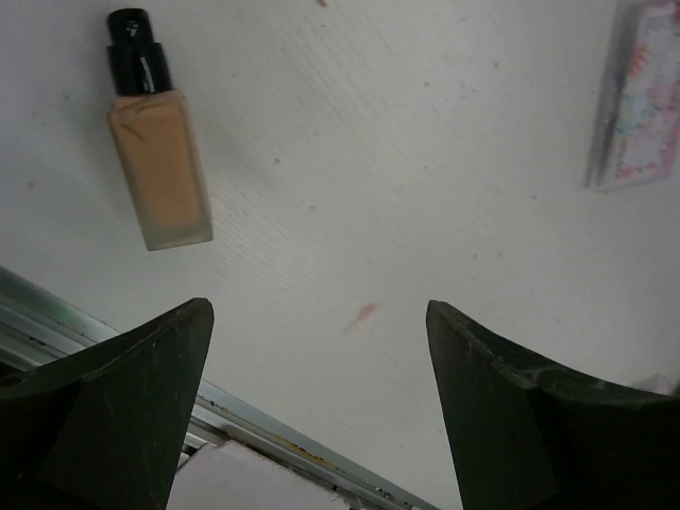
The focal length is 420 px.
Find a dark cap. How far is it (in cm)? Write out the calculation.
Pixel: (138, 63)
Edges: (108, 59), (160, 46)
Size in pixels = sqrt((160 - 108)^2 + (59 - 46)^2) = 54 px
True size ≈ 2.1 cm
Depth = focal length * true size / size in pixels = 420 * 2.1 / 54 = 16.3 cm
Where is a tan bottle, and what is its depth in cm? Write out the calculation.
Pixel: (150, 122)
Edges: (113, 136), (189, 119)
Size in pixels = sqrt((189 - 113)^2 + (136 - 119)^2) = 78 px
True size ≈ 3.2 cm
Depth = focal length * true size / size in pixels = 420 * 3.2 / 78 = 17.2 cm
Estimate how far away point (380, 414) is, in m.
0.343
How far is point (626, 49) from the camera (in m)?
0.242
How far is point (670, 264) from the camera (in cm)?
35.5
